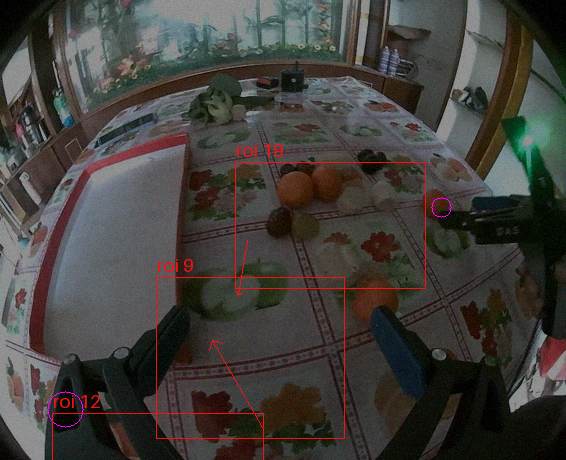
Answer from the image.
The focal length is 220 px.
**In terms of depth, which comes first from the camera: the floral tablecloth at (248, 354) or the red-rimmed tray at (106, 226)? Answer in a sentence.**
The floral tablecloth is nearer.

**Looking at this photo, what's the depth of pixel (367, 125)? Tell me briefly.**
Somewhere near 13.8 in.

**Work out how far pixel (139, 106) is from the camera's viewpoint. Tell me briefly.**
Approximately 18.4 in.

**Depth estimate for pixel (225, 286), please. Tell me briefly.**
About 6.7 in.

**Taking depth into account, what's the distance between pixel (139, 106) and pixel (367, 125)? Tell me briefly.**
Around 25.4 in, point to point.

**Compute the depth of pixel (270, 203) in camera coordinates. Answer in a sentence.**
I'd estimate 8.8 in.

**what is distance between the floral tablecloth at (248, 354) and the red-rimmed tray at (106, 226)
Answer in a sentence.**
That's roughly 8.7 in.

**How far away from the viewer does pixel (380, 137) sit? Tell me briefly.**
12.7 in, roughly.

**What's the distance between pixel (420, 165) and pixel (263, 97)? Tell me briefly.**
13.4 in

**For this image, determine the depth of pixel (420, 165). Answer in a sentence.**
I'd say 10.9 in.

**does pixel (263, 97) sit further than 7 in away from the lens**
yes

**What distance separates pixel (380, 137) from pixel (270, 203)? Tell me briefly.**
About 10.2 in.

